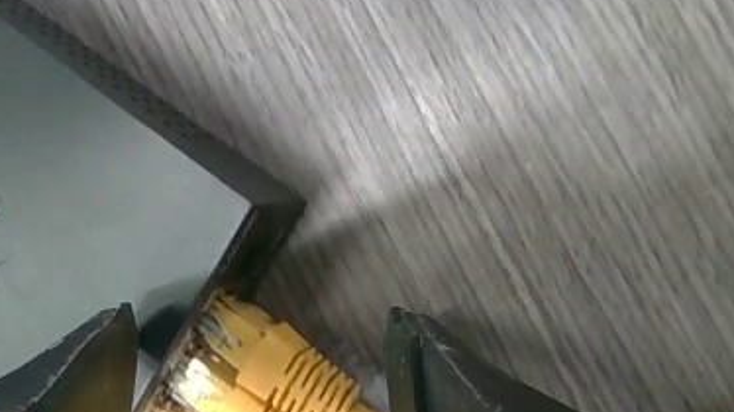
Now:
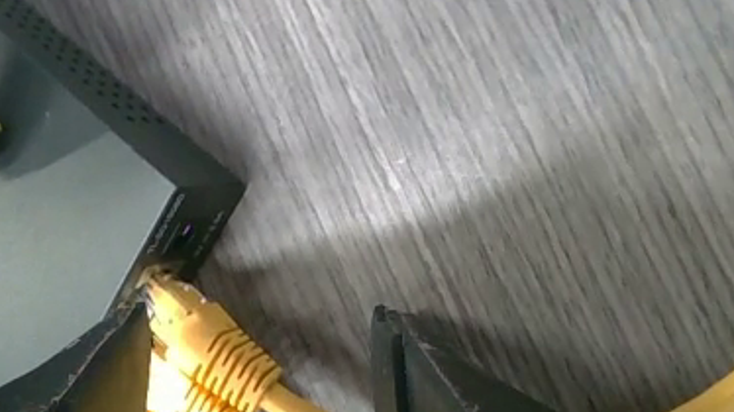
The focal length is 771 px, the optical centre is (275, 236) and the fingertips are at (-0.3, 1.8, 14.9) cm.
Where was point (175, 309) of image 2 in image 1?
[246, 331]
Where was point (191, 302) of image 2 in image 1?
[262, 323]
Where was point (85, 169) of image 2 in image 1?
[143, 188]
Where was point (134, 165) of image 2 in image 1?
[202, 179]
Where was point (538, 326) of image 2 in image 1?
[628, 328]
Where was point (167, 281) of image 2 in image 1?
[232, 303]
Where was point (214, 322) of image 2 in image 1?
[290, 343]
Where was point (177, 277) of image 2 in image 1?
[240, 298]
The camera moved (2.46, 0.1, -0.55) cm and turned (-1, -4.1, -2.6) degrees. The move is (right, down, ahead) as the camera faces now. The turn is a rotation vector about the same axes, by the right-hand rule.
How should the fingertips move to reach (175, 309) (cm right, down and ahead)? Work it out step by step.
In image 1: (246, 331)
Lens distortion: small
With the camera's turn undone = (246, 331) rotated by (1, 4.1, 2.6) degrees = (297, 317)
Shift in x = 297 - 175 = 122 px
Pixels from centre = 297 - 275 = 22 px
Depth = (focal length * move right - pixels from centre * move ahead) / shift = (771 * 2.46 - 22 * (-0.55)) / 122 = (1896.66 - (-12.1)) / 122 = 1908.76 / 122 = 15.6 cm
Right of the camera = (x - centre x) * depth / focal length = (175 - 275) * 15.6 / 771 = -2.0 cm
Down from the camera = (y - centre y) * depth / focal length = (309 - 236) * 15.6 / 771 = 1.5 cm
From the fingertips = (right, down, depth) - fingertips = (-2.0, 1.5, 15.6) - (-0.3, 1.8, 14.9) = (-1.7, -0.3, 0.7) cm
Would closing now pinch that exact spot? maybe
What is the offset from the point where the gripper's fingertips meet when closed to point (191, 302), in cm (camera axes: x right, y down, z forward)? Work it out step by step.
In image 1: (262, 323)
Lens distortion: small
With the camera's turn undone = (262, 323) rotated by (1, 4.1, 2.6) degrees = (314, 310)
Shift in x = 314 - 191 = 123 px
Pixels from centre = 314 - 275 = 39 px
Depth = (focal length * move right - pixels from centre * move ahead) / shift = (771 * 2.46 - 39 * (-0.55)) / 123 = (1896.66 - (-21.45)) / 123 = 1918.11 / 123 = 15.6 cm
Right of the camera = (x - centre x) * depth / focal length = (191 - 275) * 15.6 / 771 = -1.7 cm
Down from the camera = (y - centre y) * depth / focal length = (302 - 236) * 15.6 / 771 = 1.3 cm
From the fingertips = (right, down, depth) - fingertips = (-1.7, 1.3, 15.6) - (-0.3, 1.8, 14.9) = (-1.4, -0.5, 0.7) cm
Would closing now pinch that exact spot? maybe
